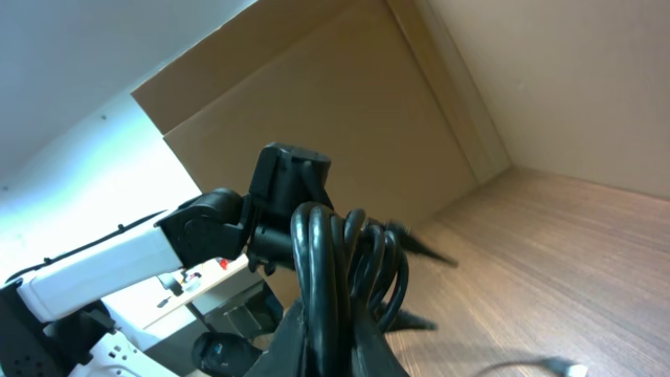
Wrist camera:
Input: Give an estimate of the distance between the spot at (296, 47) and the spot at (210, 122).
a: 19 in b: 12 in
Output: b
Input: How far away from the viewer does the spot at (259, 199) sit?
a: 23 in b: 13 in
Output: b
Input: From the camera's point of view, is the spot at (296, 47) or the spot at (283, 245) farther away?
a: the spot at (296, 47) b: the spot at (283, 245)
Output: a
